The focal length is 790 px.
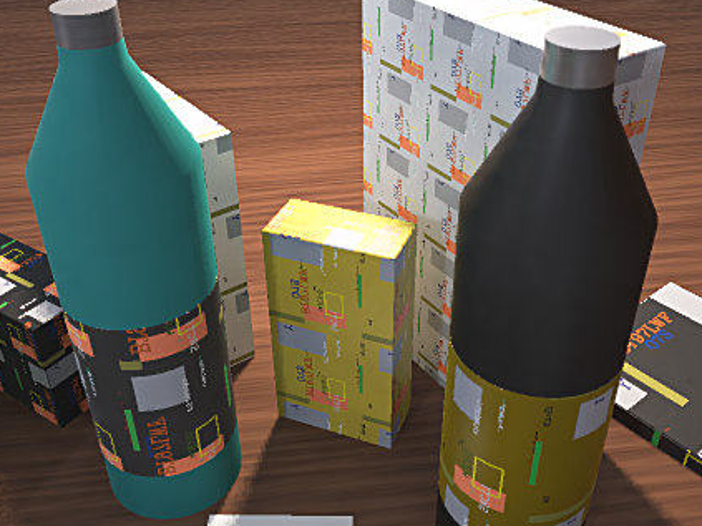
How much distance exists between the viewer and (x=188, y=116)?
0.535 meters

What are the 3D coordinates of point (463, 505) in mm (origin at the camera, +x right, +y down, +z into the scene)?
(62, 133, 436)

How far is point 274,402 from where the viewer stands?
585mm

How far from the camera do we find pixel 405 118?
51.9 cm

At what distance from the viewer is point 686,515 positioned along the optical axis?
499 millimetres

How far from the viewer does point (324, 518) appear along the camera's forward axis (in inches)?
19.53

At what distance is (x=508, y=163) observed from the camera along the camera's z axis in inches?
13.16

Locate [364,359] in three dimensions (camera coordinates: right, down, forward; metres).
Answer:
(0.008, 0.062, 0.508)

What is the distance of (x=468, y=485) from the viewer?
16.72 inches

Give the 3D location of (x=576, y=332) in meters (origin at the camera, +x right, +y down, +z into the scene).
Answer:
(0.099, 0.030, 0.346)

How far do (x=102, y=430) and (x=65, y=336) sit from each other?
0.316 feet

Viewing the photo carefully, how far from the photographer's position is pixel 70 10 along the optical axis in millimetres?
353

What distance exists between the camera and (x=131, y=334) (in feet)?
1.360
